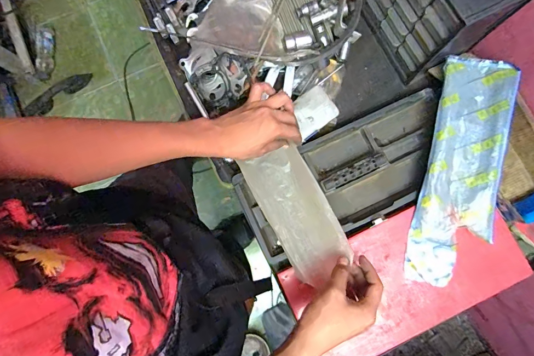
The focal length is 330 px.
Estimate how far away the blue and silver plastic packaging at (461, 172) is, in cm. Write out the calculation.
Endpoints: (485, 59), (440, 288)
True size ~ 37.3 cm
Size in the image = sqrt((485 - 440)**2 + (288 - 59)**2) = 233 px
Depth = focal length * true size / size in the image = 330 * 37.3 / 233 = 52.8 cm
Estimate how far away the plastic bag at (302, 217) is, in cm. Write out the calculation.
Endpoints: (256, 157), (326, 283)
True size ~ 22.7 cm
Size in the image = sqrt((326 - 256)**2 + (283 - 157)**2) = 144 px
Depth = focal length * true size / size in the image = 330 * 22.7 / 144 = 52.0 cm
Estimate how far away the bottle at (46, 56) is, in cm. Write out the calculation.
Endpoints: (43, 26), (45, 81)
True size ~ 23.7 cm
Size in the image = sqrt((45 - 43)**2 + (81 - 26)**2) = 55 px
Depth = focal length * true size / size in the image = 330 * 23.7 / 55 = 142.2 cm
